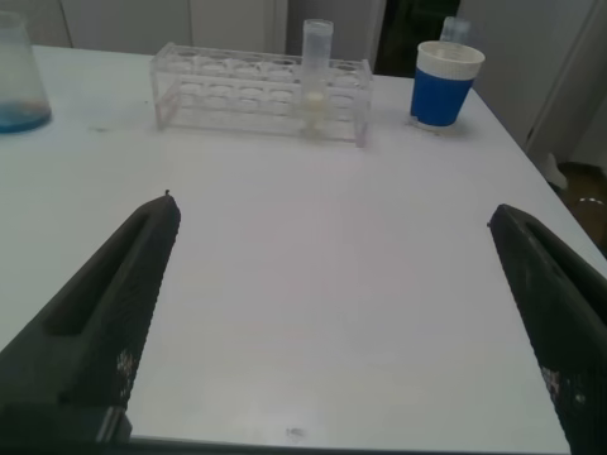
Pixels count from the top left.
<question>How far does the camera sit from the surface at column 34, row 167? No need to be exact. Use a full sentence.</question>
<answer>Relative to the camera, the surface at column 34, row 167 sits at a depth of 15 in.</answer>
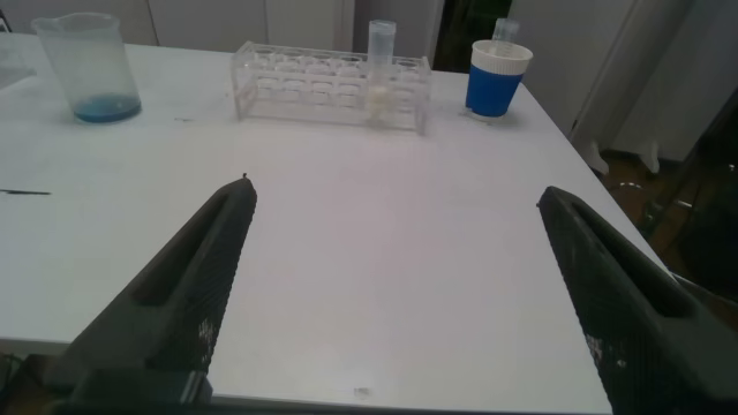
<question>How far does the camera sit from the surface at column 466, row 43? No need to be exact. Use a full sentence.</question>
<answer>Relative to the camera, the surface at column 466, row 43 sits at a depth of 99 in.</answer>
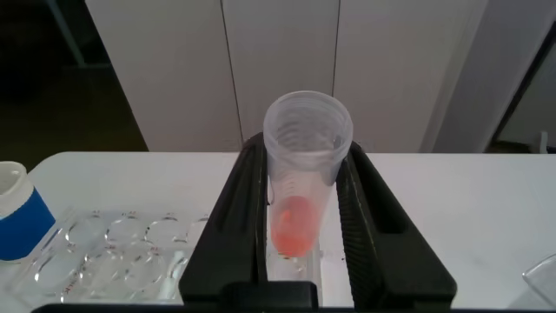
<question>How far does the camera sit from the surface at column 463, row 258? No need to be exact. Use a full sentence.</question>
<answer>Relative to the camera, the surface at column 463, row 258 sits at a depth of 11 in.</answer>
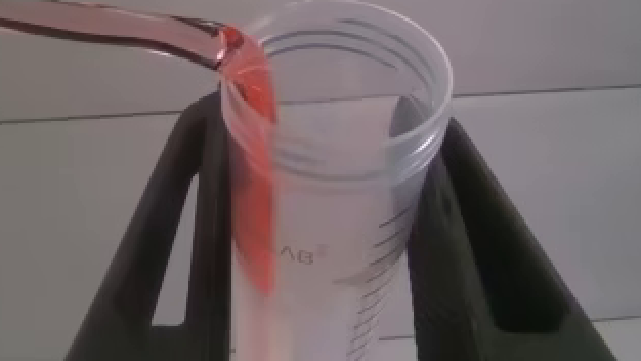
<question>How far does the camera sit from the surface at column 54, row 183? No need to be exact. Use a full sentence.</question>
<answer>Relative to the camera, the surface at column 54, row 183 sits at a depth of 41 in.</answer>
